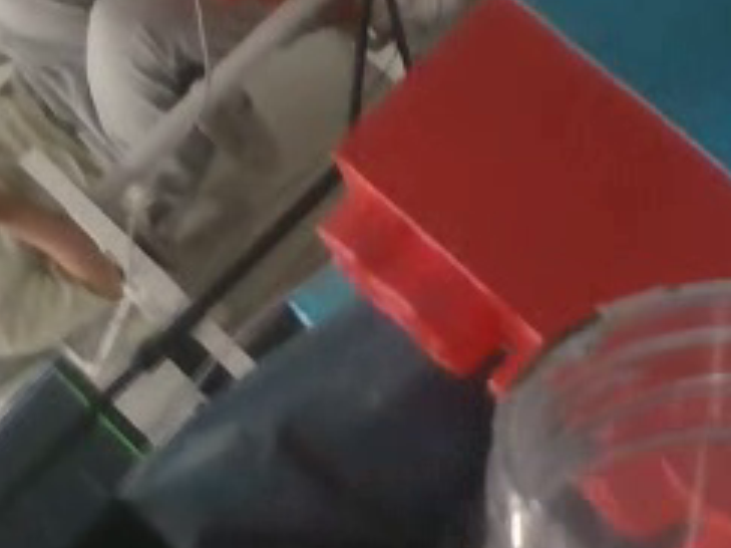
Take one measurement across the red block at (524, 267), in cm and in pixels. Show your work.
Physical span: about 19.0 cm
Edges: (445, 362), (654, 114)
Span in pixels = sqrt((654 - 445)^2 + (362 - 114)^2) = 324 px
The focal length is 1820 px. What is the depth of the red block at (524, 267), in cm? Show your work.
Depth = focal length * physical span / span in pixels = 1820 * 19.0 / 324 = 106.7 cm
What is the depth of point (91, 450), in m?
2.59
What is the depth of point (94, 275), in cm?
277.4
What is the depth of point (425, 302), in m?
1.07
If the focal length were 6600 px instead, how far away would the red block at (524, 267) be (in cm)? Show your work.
Depth = focal length * physical span / span in pixels = 6600 * 19.0 / 324 = 387.0 cm
